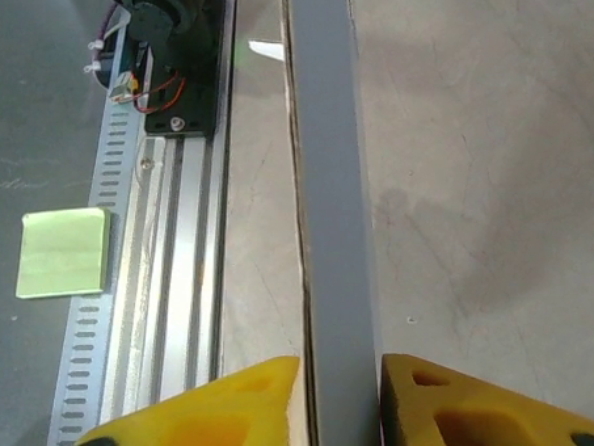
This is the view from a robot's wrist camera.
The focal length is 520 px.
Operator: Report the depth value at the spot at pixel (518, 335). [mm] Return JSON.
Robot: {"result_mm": 426}
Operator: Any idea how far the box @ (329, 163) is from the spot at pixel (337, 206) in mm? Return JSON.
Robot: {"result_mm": 7}
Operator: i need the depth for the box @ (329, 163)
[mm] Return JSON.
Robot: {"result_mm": 80}
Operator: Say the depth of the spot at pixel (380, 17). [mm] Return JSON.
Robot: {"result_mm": 539}
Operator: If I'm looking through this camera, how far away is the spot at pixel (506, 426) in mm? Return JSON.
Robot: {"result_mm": 69}
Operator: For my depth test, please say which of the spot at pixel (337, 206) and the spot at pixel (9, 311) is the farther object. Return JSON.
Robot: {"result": "spot at pixel (9, 311)"}
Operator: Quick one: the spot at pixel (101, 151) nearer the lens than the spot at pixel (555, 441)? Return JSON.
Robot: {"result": false}
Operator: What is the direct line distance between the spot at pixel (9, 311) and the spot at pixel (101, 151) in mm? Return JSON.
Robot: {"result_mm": 168}
